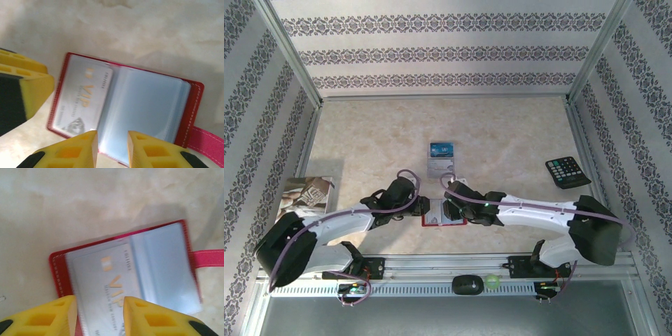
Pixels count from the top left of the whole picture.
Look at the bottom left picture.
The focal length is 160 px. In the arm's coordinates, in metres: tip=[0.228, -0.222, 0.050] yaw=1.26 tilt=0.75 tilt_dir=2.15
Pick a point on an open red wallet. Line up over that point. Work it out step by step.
Open red wallet: at (163, 263)
Going straight down, the gripper lands at: (79, 294)
Gap right in the picture: about 0.088 m
Gap up in the picture: about 0.023 m
Picture right, in the arm's axes = (cos(yaw), sin(yaw)) = (cos(1.26), sin(1.26)) = (0.306, 0.952)
Picture up, in the arm's axes = (-sin(yaw), cos(yaw)) = (-0.952, 0.306)
Move = gap right * picture right + gap up * picture up = 0.088 * (0.306, 0.952) + 0.023 * (-0.952, 0.306) = (0.005, 0.091) m
Target = tip + move = (0.228, -0.222) + (0.005, 0.091) = (0.233, -0.131) m
Distance to move = sqrt(0.005^2 + 0.091^2) = 0.091 m
Lined up before the move (within 0.02 m)? 0.091 >= 0.02, so no
